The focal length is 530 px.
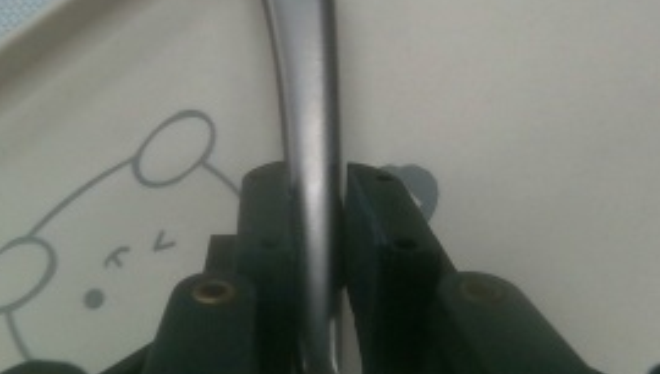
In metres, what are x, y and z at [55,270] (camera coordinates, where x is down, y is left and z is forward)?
(0.019, 0.063, 0.115)

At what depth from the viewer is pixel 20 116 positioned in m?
0.12

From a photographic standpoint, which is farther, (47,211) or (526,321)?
(47,211)

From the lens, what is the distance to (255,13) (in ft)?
0.43

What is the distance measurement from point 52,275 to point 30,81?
46mm

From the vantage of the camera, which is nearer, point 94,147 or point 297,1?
point 297,1

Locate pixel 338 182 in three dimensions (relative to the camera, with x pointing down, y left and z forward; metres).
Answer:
(-0.001, -0.001, 0.097)

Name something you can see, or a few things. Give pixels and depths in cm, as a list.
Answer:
- metal utensil (299,42): 9.8 cm
- bear drawing (118,238): 11.8 cm

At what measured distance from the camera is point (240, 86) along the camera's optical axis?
128mm

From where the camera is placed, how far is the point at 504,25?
14.0 cm

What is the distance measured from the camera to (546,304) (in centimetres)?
13.1

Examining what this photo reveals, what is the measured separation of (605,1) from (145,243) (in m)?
0.13

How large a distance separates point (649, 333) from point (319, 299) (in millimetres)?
88

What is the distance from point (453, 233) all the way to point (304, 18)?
63mm

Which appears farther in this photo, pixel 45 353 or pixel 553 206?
pixel 553 206

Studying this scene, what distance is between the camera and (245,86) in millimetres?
128

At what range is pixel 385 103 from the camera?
0.433ft

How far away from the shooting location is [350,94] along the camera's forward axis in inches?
5.17
